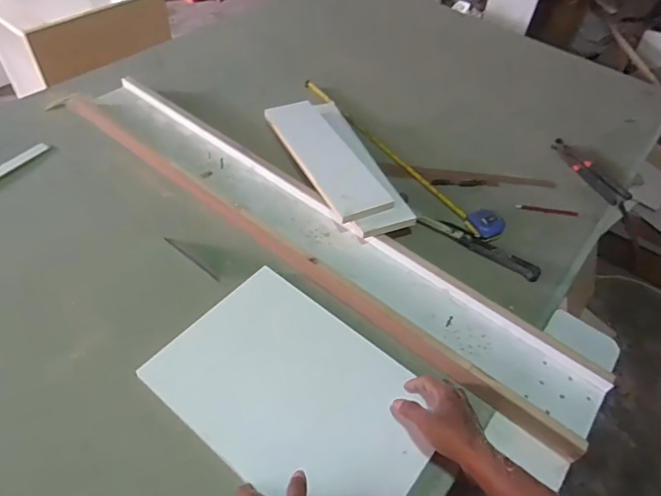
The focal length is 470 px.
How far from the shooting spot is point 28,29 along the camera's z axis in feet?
5.418

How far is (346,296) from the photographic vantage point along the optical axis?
2.675 feet

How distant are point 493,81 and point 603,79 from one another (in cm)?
35.8

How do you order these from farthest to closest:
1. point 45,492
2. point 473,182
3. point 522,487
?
point 473,182
point 45,492
point 522,487

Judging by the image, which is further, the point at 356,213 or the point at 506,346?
the point at 356,213

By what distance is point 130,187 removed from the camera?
3.180 feet

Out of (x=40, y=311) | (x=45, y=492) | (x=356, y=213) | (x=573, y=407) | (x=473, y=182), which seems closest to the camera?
(x=45, y=492)

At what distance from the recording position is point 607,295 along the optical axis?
1.982m

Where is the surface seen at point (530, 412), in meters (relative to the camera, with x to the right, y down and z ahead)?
(0.292, 0.239, 0.689)

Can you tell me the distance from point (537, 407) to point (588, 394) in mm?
86

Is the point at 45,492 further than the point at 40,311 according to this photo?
No

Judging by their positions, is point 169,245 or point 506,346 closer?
point 506,346

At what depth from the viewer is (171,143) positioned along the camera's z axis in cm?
105.2

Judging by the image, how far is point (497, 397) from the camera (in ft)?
2.310

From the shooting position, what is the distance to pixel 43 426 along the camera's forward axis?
583mm

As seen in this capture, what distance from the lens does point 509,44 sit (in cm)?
168.4

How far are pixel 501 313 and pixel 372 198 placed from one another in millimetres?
311

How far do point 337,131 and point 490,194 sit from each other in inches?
14.38

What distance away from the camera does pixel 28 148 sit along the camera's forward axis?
1.031 m

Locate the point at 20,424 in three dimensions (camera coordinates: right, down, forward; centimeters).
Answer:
(-37.1, 21.0, 56.3)

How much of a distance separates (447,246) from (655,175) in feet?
5.566

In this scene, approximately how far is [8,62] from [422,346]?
2.119 m

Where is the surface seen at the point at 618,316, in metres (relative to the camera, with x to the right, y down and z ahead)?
(1.181, 0.281, 1.933)
